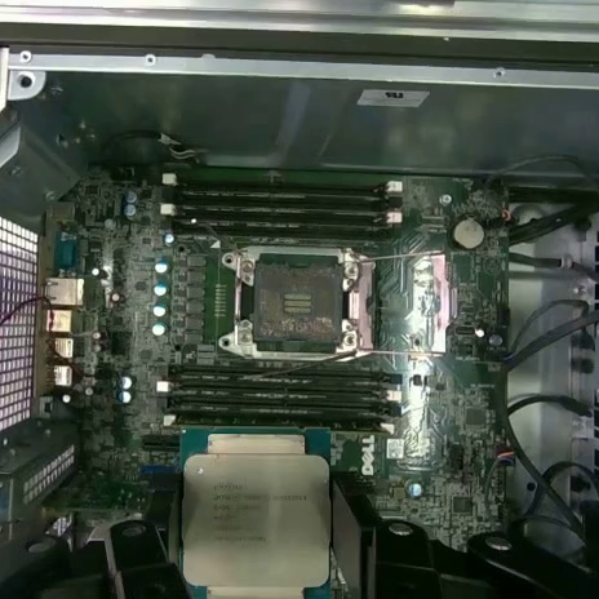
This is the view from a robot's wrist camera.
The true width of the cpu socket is 8.7 centimetres.
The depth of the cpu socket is 34.4 centimetres.
